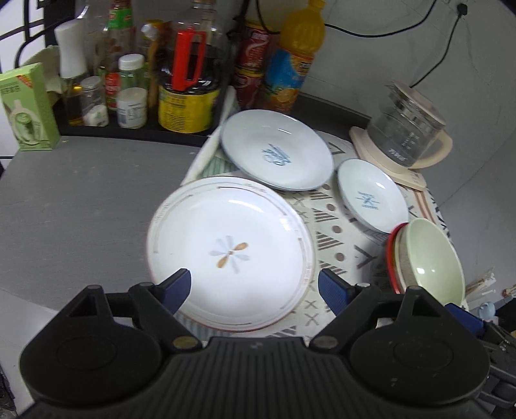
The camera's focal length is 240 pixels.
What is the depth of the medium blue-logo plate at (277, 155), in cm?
39.9
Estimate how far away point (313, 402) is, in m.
0.038
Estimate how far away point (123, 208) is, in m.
0.291
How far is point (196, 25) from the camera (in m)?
0.235
